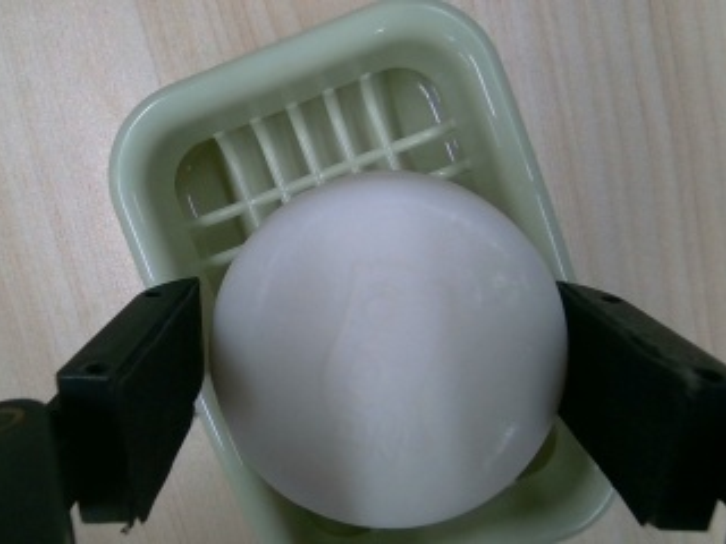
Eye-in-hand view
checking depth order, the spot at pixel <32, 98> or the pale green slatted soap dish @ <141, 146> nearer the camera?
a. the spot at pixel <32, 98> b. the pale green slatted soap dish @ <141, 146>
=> b.
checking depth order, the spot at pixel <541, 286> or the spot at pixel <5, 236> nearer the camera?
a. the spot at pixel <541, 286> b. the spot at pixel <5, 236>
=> a.
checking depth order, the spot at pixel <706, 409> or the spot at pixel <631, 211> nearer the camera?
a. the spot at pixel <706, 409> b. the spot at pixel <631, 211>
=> a.
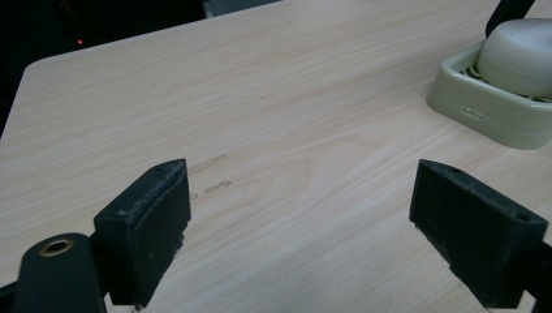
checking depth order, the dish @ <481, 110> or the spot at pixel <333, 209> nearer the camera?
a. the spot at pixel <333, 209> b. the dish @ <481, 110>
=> a.
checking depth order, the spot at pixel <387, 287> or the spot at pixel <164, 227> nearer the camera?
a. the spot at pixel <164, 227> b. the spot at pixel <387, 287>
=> a.
